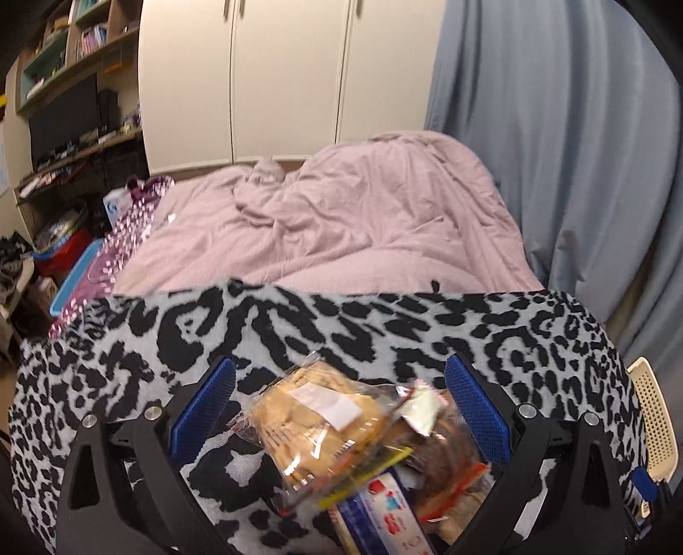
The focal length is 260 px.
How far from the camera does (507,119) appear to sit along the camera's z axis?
600 millimetres

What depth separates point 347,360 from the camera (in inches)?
7.82

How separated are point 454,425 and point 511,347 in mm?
136

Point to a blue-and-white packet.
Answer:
(376, 517)

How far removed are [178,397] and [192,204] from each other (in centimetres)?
72.7

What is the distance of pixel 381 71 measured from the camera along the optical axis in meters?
0.79

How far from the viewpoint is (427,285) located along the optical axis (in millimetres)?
411

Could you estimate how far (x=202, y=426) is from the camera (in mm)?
72

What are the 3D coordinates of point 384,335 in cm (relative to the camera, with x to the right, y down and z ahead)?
(3.8, 4.6, 22.1)

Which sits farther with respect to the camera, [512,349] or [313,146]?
[313,146]

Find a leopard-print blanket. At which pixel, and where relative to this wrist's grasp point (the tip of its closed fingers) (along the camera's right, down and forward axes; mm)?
(384, 325), offset (39, 4, 98)

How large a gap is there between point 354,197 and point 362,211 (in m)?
0.05

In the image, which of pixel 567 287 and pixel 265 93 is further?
pixel 265 93

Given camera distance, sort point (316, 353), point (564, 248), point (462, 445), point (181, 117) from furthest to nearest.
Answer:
point (181, 117) > point (564, 248) > point (316, 353) > point (462, 445)

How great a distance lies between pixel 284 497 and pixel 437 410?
111 mm

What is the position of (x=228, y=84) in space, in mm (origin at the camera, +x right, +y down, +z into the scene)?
(-443, -780, 749)

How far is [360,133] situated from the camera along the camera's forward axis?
990mm

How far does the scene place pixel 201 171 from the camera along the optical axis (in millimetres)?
976

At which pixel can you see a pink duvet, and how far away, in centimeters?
(342, 214), 66.1 centimeters

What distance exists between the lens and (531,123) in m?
0.50
